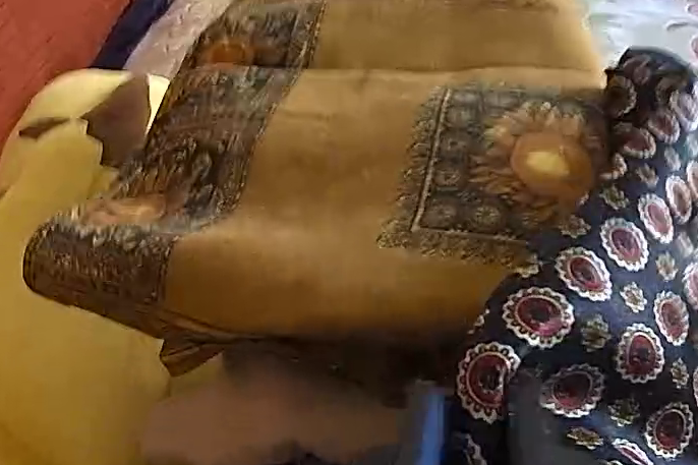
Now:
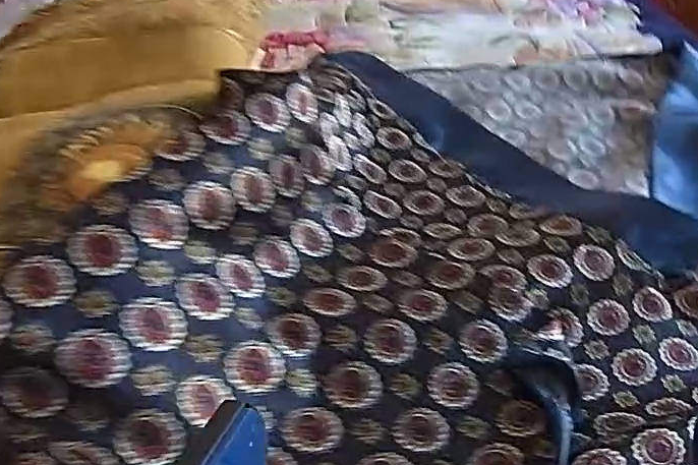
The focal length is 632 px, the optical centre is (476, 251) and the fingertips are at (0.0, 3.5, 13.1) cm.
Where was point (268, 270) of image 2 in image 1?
out of view
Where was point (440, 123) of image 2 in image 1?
out of view
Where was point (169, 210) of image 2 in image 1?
[660, 203]
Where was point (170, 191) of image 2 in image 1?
[654, 186]
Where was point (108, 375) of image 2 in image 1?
[653, 370]
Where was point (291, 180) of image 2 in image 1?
out of view
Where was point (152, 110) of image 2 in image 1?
[557, 98]
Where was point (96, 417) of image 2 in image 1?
[630, 412]
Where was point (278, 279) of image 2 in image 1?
out of view
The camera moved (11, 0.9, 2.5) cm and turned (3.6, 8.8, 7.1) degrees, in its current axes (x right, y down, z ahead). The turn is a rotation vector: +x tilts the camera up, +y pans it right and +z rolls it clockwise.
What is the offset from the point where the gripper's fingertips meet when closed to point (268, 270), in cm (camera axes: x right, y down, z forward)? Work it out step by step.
Same point in image 1: out of view, so can't triangulate
Estimated depth ≈ 19.9 cm
Right of the camera ≈ -6.8 cm
Down from the camera ≈ 0.6 cm
Offset = (right, down, depth) − fingertips = (-6.8, 0.6, 19.9) − (0.0, 3.5, 13.1) = (-6.8, -2.9, 6.8) cm
Between the fingers? no
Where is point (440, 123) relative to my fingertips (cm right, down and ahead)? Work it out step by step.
Same point in image 1: out of view, so can't triangulate
Estimated depth ≈ 30.4 cm
Right of the camera = (x − centre x) × depth / focal length = (440 − 476) × 30.4 / 632 = -1.7 cm
Down from the camera = (y − centre y) × depth / focal length = (123 − 251) × 30.4 / 632 = -6.2 cm
Offset = (right, down, depth) − fingertips = (-1.7, -6.2, 30.4) − (0.0, 3.5, 13.1) = (-1.7, -9.7, 17.3) cm
Between the fingers? no
